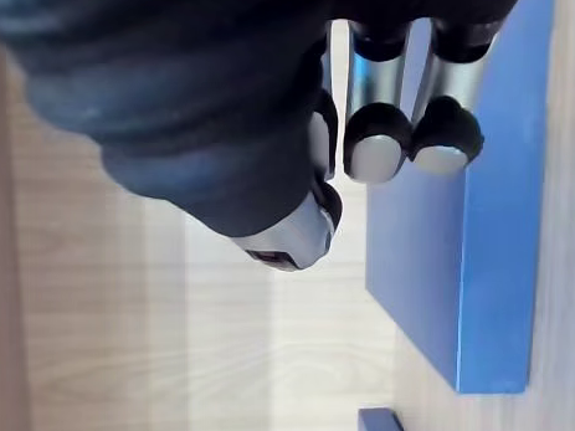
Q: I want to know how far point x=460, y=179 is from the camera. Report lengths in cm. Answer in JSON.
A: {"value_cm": 18.4}
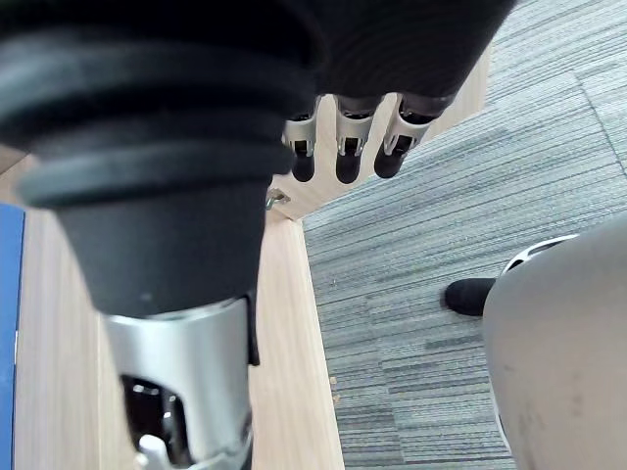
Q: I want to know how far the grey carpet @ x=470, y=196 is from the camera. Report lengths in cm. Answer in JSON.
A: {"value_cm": 58.6}
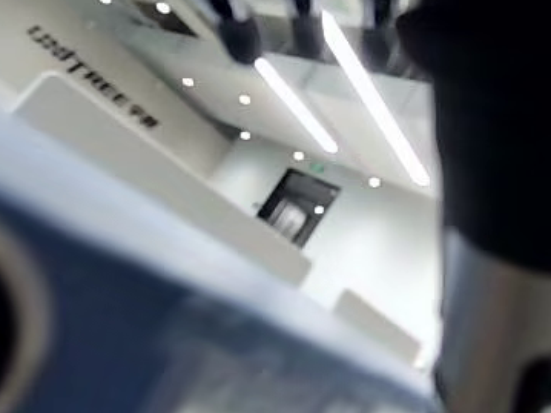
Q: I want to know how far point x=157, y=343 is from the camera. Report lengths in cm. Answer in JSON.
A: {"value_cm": 10.1}
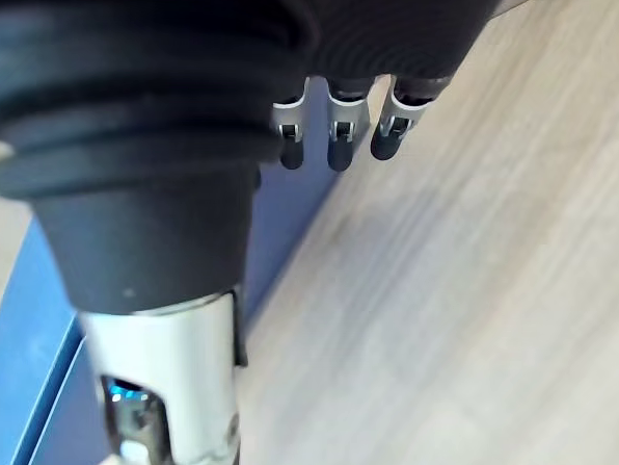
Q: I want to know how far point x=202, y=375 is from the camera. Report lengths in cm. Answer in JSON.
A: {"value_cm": 6.4}
